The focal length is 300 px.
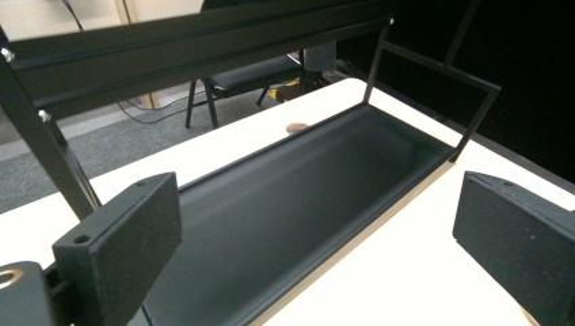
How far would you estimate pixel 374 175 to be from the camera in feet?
1.442

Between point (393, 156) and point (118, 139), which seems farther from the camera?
point (118, 139)

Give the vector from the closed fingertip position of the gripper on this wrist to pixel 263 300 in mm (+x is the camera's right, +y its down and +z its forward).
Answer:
(-34, 132, 185)

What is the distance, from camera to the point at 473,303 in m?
0.336

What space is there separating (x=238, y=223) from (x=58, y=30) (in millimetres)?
1899

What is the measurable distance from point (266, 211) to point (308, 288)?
105 mm

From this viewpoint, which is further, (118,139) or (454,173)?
(118,139)

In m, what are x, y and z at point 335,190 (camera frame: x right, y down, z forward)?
(0.067, 0.038, 0.413)

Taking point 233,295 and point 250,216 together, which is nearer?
point 233,295

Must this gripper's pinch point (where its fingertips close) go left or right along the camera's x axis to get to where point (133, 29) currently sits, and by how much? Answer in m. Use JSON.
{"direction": "left", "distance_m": 0.125}

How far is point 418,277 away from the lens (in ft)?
1.166

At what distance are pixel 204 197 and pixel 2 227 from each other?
0.253 meters

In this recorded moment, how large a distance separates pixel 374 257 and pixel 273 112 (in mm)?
332

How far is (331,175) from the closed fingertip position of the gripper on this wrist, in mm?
325

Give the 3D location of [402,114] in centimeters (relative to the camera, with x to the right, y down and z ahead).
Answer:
(23.7, -10.1, 61.0)

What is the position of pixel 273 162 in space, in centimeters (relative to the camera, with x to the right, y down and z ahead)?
(-2.2, -0.1, 44.7)

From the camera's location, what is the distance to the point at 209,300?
0.296 m

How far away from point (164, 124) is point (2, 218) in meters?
1.334

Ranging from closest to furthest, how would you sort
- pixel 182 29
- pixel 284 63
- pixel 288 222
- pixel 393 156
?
pixel 182 29
pixel 288 222
pixel 393 156
pixel 284 63

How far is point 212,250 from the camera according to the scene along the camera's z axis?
0.334m

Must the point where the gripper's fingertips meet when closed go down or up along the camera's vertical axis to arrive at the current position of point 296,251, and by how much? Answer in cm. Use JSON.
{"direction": "down", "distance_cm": 9.5}

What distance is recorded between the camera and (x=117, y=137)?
1531 millimetres

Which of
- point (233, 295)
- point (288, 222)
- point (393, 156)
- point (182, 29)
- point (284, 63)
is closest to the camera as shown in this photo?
point (182, 29)

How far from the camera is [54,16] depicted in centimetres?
156.1

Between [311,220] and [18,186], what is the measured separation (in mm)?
1483

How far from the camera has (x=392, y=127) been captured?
1.776 feet

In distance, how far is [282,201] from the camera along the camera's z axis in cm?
39.1
